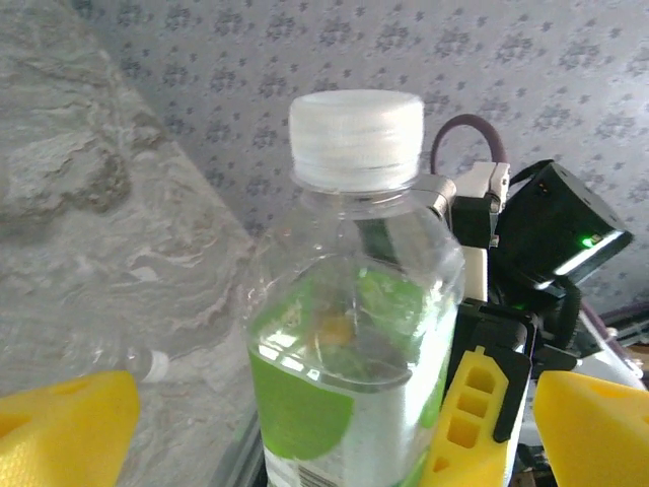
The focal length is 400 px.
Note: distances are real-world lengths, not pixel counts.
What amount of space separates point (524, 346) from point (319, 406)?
0.124 metres

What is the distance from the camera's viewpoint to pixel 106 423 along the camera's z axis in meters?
0.082

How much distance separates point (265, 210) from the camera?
0.735 meters

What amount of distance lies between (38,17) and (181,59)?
197mm

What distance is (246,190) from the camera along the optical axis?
0.728 m

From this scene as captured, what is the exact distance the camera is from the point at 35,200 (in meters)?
0.392

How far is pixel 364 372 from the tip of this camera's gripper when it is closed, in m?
0.009

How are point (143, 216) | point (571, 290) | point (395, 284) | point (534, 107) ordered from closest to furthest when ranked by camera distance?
point (395, 284), point (571, 290), point (143, 216), point (534, 107)

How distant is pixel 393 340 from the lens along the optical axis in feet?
0.319

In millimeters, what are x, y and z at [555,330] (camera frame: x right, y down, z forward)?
(151, 57, 263)

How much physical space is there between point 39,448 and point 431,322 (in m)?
0.082

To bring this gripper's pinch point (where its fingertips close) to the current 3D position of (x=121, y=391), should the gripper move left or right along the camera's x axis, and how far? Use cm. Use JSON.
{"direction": "left", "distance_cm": 4.8}

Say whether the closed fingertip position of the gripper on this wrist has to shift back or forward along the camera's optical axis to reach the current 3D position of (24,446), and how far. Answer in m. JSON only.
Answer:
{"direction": "back", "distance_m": 0.031}

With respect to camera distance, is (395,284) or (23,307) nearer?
(395,284)

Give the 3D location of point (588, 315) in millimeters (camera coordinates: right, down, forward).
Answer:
(240, 66, 364)

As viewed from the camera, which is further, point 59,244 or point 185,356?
point 185,356

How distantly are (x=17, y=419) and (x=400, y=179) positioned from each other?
0.298ft

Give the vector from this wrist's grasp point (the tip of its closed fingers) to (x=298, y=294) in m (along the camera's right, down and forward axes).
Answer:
(-0.009, -0.022, 0.006)

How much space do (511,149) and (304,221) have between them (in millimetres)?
604

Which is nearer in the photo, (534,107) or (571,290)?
(571,290)

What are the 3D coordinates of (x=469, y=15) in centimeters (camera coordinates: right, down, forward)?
(19.7, -32.3, 55.7)

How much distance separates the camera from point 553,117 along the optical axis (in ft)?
1.915

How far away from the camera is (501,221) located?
0.791 feet

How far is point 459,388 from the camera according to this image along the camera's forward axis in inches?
6.16

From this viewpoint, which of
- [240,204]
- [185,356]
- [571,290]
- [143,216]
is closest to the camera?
[571,290]

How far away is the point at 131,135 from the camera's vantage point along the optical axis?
554mm

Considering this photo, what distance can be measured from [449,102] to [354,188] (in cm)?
57.7
